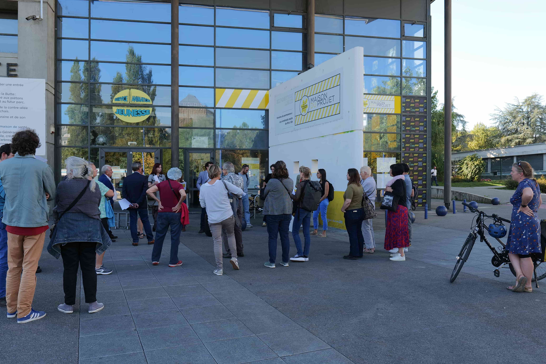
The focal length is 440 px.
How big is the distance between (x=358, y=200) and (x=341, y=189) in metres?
2.84

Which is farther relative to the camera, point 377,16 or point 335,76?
point 377,16

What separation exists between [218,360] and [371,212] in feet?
17.9

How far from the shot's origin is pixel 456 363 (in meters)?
3.60

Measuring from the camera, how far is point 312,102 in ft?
40.7

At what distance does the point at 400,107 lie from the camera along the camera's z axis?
58.8ft

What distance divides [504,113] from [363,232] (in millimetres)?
56092

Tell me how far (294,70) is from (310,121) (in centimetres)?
551

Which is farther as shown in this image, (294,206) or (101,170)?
(101,170)

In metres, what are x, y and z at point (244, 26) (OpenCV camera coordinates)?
(-1.10, -6.05, 16.96)

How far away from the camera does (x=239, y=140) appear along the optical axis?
16.9 metres

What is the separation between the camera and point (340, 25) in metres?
17.7

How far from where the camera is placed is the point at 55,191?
4633 millimetres

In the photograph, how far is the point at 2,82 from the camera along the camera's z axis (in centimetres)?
1426

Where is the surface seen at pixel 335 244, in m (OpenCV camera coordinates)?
(1.44, 1.44, 10.01)

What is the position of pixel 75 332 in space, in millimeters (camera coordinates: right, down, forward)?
(-1926, 1465, 4174)

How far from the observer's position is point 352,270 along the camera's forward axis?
23.6ft

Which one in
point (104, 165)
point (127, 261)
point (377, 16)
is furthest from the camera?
point (377, 16)

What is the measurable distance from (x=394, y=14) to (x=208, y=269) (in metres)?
15.1

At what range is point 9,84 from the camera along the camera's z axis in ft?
47.0

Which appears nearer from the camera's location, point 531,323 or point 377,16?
point 531,323

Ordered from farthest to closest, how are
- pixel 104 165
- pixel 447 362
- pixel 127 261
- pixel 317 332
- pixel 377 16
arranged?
1. pixel 377 16
2. pixel 104 165
3. pixel 127 261
4. pixel 317 332
5. pixel 447 362

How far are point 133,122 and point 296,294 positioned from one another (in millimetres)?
12148
